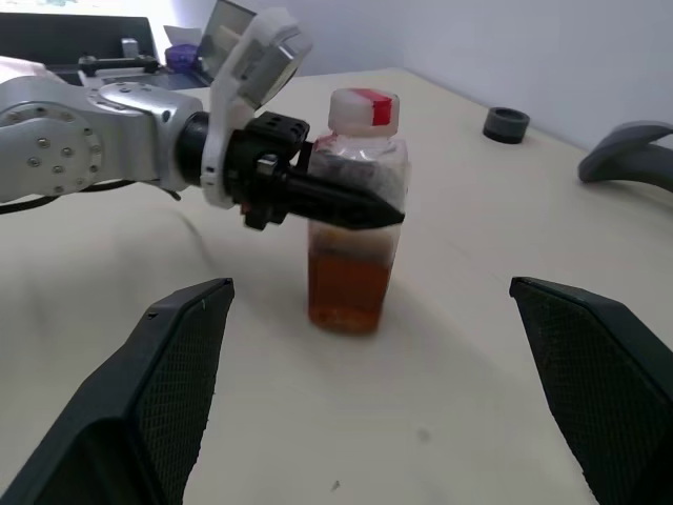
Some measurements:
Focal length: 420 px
So how far away from us is point (346, 348) in this picture, in cm? Leave out the unit. Answer: 29.8
quick q: point (620, 390) farther from cam than point (343, 142)? Answer: nope
I'd like to know which is nearer the camera: point (212, 148) or point (44, 316). Answer: point (212, 148)
What's the depth to point (129, 365), in cm? Leave out the unit. Answer: 6.4
depth from camera for point (165, 383)
(Unit: cm) Leave out the unit. Answer: 6.7
